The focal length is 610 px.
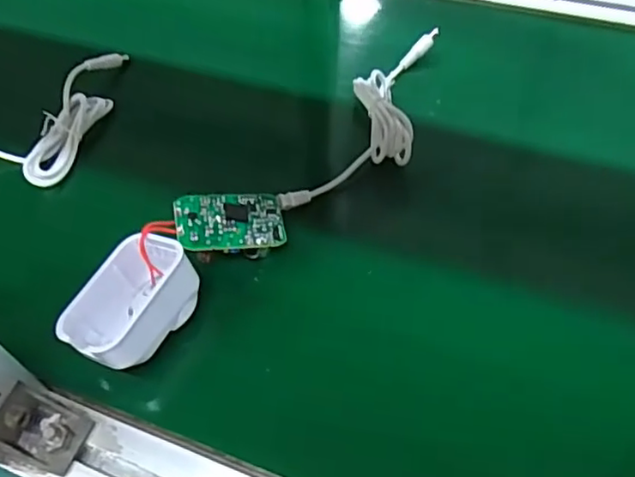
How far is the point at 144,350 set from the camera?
0.30 meters

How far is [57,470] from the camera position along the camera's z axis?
28.6 cm

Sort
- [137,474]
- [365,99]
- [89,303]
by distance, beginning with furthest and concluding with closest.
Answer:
[365,99], [89,303], [137,474]

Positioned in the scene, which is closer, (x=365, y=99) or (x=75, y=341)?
(x=75, y=341)

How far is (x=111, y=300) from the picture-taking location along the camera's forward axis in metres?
0.33

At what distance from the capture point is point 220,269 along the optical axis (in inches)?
13.99

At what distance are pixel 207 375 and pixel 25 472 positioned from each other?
4.16 inches

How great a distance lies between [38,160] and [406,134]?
0.794ft

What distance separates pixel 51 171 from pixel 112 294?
12.1cm

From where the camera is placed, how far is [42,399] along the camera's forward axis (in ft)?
0.97

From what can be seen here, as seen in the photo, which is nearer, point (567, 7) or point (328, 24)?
point (567, 7)

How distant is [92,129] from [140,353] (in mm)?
207

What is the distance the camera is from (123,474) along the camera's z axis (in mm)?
289

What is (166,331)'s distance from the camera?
314mm

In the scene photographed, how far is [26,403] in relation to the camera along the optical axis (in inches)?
11.29

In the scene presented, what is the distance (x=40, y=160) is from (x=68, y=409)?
0.18m

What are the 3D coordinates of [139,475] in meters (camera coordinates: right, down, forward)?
(-0.086, 0.114, 0.291)

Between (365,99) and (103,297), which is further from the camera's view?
(365,99)

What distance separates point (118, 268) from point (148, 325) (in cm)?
5.0

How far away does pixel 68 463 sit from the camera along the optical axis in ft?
0.94

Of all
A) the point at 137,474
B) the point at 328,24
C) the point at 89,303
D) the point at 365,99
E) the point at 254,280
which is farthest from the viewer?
the point at 328,24

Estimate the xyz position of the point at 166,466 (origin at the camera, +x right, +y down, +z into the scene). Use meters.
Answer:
(-0.073, 0.111, 0.294)

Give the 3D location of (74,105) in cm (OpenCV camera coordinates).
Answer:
(-17.4, -9.5, 43.3)
